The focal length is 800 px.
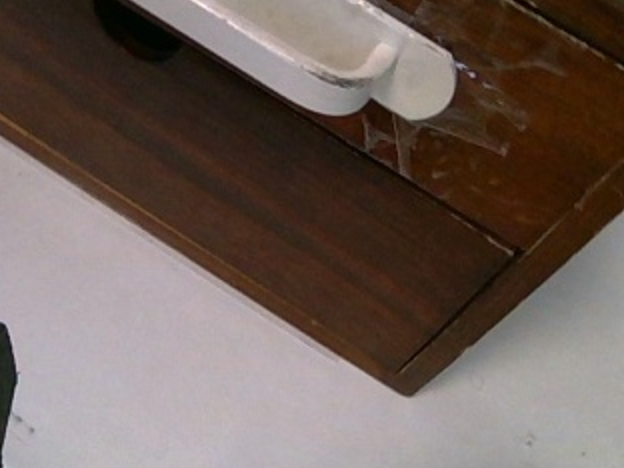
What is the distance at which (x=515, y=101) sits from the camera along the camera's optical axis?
0.804 feet

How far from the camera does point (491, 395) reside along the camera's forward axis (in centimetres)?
39.9

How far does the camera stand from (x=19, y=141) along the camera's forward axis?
0.375 m

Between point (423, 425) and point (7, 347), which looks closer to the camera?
point (7, 347)

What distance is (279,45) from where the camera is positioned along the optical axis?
227 mm

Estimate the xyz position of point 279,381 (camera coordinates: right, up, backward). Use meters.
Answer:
(-0.015, -0.065, -0.361)

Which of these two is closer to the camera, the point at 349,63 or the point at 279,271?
the point at 349,63

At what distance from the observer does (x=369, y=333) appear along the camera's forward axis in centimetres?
35.4

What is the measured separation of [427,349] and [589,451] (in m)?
0.118

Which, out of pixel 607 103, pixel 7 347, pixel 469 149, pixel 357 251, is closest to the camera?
pixel 7 347

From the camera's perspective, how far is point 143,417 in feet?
1.082

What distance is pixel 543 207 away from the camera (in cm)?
26.8

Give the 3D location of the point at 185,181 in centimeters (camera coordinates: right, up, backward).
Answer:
(-5.5, 2.3, -33.9)

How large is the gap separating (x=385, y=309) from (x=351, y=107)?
124 mm

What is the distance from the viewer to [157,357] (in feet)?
1.136

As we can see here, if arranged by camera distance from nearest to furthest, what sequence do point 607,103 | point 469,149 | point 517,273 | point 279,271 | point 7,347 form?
point 7,347, point 607,103, point 469,149, point 517,273, point 279,271

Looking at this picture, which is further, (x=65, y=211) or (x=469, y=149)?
(x=65, y=211)

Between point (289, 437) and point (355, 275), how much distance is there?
3.02 inches

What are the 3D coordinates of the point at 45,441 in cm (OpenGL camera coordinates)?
(-10.4, -8.0, -31.0)

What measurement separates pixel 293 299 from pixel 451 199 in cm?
10.7

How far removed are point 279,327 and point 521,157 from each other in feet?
0.523

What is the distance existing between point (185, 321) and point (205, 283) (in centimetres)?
2.3

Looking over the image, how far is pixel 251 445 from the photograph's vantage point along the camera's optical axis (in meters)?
0.340
